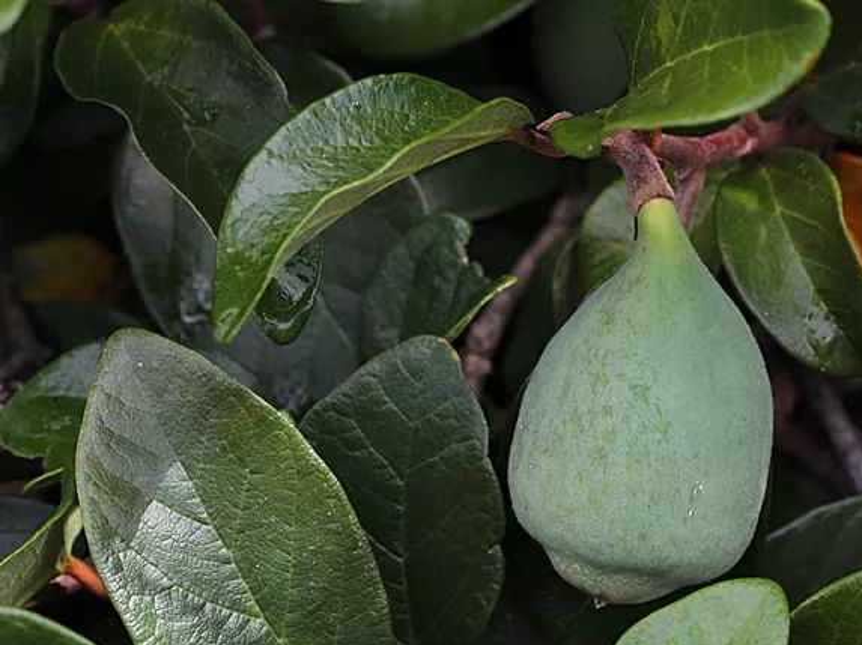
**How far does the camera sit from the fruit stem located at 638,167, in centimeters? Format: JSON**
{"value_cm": 35.9}

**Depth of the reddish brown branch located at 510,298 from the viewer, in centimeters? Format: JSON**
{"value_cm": 44.8}

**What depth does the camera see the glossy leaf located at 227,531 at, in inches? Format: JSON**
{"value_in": 14.3}

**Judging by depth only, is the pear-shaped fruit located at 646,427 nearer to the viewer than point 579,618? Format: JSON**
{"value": true}

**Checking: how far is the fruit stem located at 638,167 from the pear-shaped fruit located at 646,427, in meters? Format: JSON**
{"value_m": 0.045}

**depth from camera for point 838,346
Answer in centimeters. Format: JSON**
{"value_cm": 39.2}

